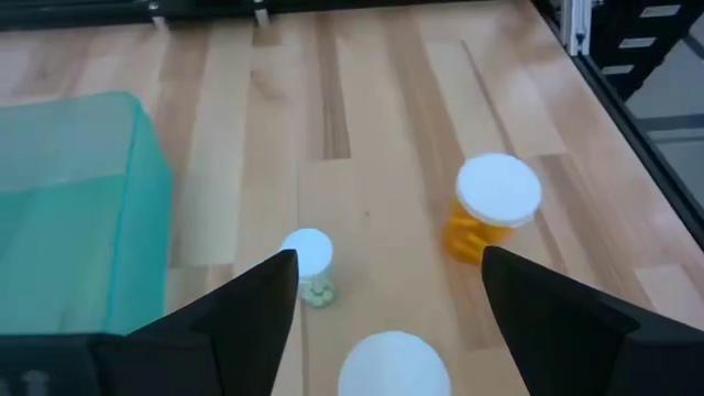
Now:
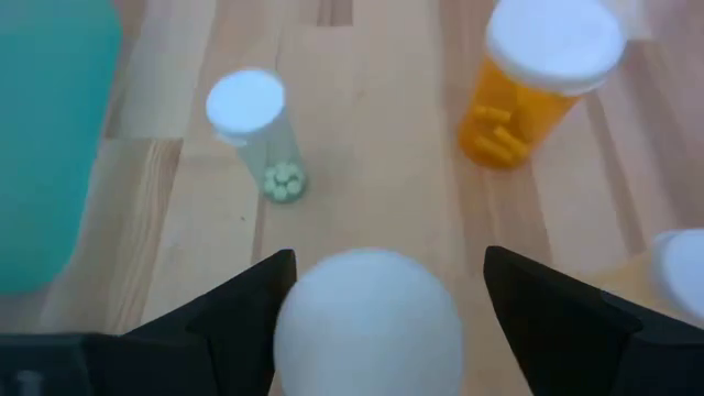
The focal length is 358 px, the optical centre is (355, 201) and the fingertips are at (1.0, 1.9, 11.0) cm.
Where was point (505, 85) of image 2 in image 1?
[471, 216]
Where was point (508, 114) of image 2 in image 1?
[476, 224]
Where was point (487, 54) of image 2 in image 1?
[456, 198]
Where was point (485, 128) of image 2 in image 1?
[460, 234]
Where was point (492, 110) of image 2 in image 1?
[464, 221]
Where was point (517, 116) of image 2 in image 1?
[482, 225]
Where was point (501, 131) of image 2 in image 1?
[472, 236]
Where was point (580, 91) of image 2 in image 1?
[519, 223]
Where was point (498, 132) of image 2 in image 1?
[470, 237]
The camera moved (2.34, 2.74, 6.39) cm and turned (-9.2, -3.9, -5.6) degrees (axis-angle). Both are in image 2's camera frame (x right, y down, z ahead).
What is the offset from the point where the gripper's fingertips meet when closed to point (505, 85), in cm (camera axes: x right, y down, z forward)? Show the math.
Same point in image 1: (471, 216)
Lens distortion: small
With the camera's turn undone = (471, 216) rotated by (9.2, 3.9, 5.6) degrees = (500, 171)
Parallax in y = 171 − 85 = 86 px
Pixels from centre = 171 − 201 = -30 px
Depth = (focal length × move down − pixels from centre × move ahead) ÷ parallax = (358 × 2.74 − (-30) × 6.39) ÷ 86 = (980.92 − (-191.7)) ÷ 86 = 1172.62 ÷ 86 = 13.6 cm
Right of the camera = (x − centre x) × depth ÷ focal length = (505 − 355) × 13.6 ÷ 358 = 5.7 cm
Down from the camera = (y − centre y) × depth ÷ focal length = (85 − 201) × 13.6 ÷ 358 = -4.4 cm
Offset = (right, down, depth) − fingertips = (5.7, -4.4, 13.6) − (1.0, 1.9, 11.0) = (4.7, -6.3, 2.6) cm
Between the fingers? no
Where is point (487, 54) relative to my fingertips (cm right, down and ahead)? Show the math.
Same point in image 1: (456, 198)
Lens distortion: small
With the camera's turn undone = (456, 198) rotated by (9.2, 3.9, 5.6) degrees = (487, 151)
Parallax in y = 151 − 54 = 97 px
Pixels from centre = 151 − 201 = -50 px
Depth = (focal length × move down − pixels from centre × move ahead) ÷ parallax = (358 × 2.74 − (-50) × 6.39) ÷ 97 = (980.92 − (-319.5)) ÷ 97 = 1300.42 ÷ 97 = 13.4 cm
Right of the camera = (x − centre x) × depth ÷ focal length = (487 − 355) × 13.4 ÷ 358 = 4.9 cm
Down from the camera = (y − centre y) × depth ÷ focal length = (54 − 201) × 13.4 ÷ 358 = -5.5 cm
Offset = (right, down, depth) − fingertips = (4.9, -5.5, 13.4) − (1.0, 1.9, 11.0) = (3.9, -7.4, 2.4) cm
Between the fingers? no
